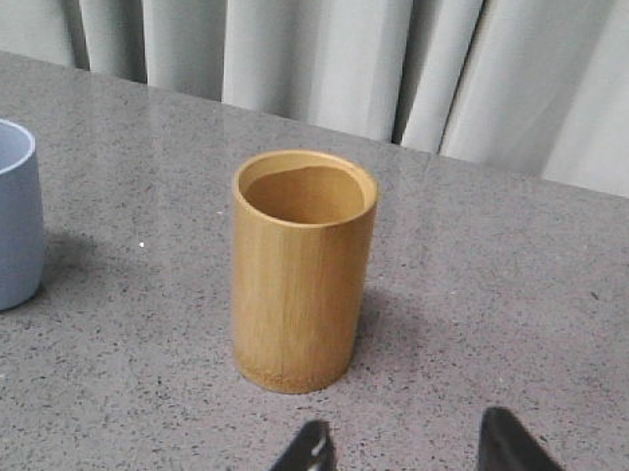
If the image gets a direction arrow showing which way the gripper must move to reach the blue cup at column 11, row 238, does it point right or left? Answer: Left.
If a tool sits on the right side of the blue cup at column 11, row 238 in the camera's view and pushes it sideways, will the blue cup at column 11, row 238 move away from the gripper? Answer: Yes.
